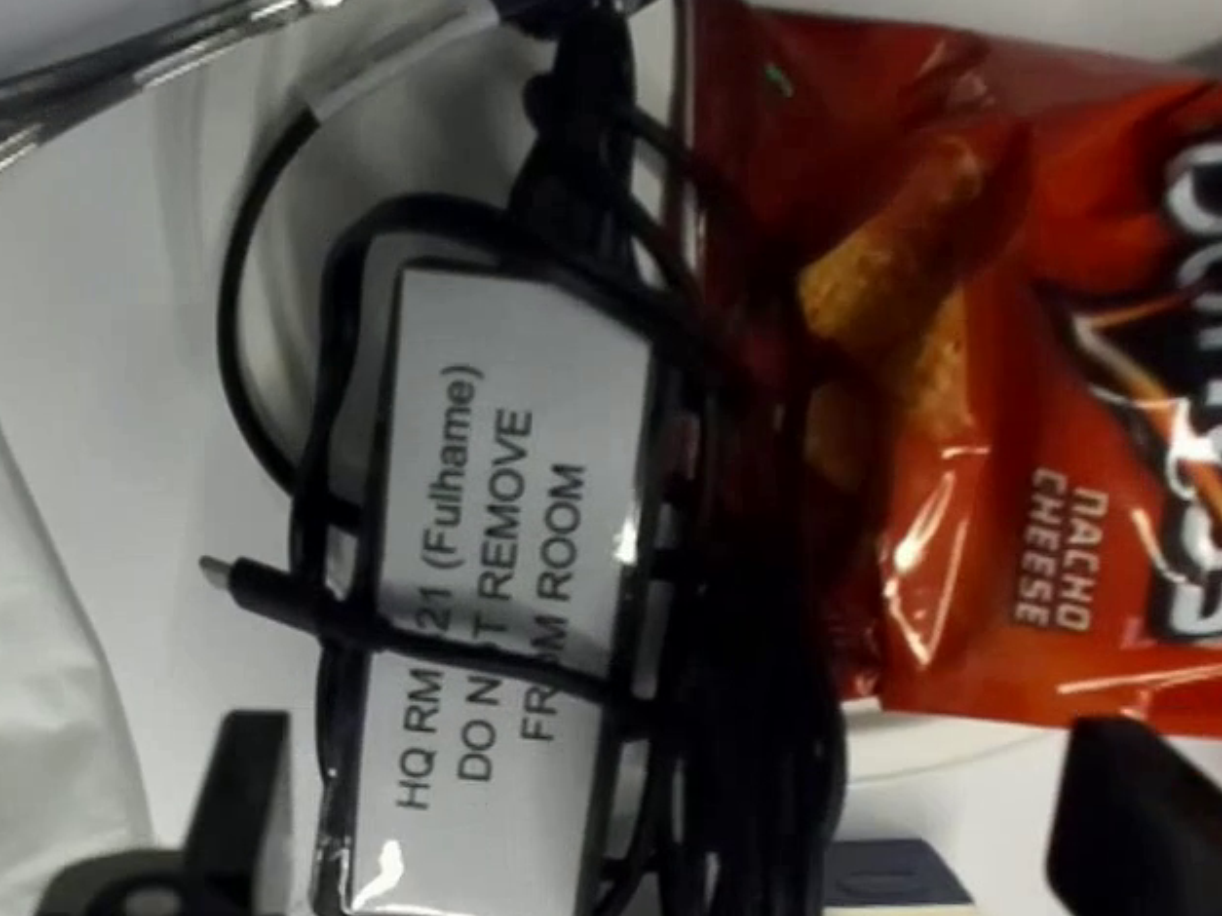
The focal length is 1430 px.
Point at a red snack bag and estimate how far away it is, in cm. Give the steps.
Location: (1148, 271)
Opposite edges: (1164, 71), (1197, 733)
Span in the image = √((1197 − 1164)² + (733 − 71)²) = 663 px
Real span ≈ 10.4 cm
Distance from the camera = focal length × real span / span in the image = 1430 × 10.4 / 663 = 22.4 cm
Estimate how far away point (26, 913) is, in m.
0.286
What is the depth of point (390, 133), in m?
0.265
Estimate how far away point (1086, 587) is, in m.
0.225
